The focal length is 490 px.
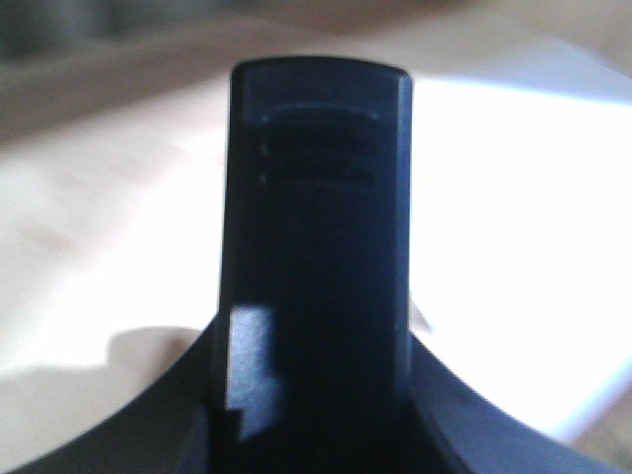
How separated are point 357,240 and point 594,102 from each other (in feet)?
1.19

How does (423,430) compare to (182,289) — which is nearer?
(423,430)

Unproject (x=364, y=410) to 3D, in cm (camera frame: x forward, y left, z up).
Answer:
(8.1, -1.0, -3.1)

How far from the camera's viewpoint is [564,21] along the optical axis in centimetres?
44.0

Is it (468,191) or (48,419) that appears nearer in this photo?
(48,419)

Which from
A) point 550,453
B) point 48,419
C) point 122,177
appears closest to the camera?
point 550,453

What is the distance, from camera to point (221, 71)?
14.15 inches

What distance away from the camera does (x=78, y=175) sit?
27.3 cm

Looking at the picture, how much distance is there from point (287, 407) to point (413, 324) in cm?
14.7

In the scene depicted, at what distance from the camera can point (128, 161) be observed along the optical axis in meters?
0.28

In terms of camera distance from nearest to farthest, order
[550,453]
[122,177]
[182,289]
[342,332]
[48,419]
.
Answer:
1. [550,453]
2. [342,332]
3. [48,419]
4. [182,289]
5. [122,177]

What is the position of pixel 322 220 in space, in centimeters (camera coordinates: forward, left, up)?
(8.4, -0.3, 0.0)

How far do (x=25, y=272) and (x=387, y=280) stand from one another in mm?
199

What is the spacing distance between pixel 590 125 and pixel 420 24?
0.558 ft

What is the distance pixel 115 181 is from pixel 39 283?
0.07 metres

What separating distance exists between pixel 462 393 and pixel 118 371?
15.7 cm

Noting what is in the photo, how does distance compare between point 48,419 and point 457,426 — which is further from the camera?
point 48,419

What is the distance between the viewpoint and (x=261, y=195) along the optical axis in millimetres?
83

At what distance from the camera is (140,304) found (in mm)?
220

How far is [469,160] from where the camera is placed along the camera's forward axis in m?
0.30

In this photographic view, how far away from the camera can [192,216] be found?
10.15 inches

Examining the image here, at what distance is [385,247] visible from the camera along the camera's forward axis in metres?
0.09

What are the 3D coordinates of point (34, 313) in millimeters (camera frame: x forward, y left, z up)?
(212, 114, -40)
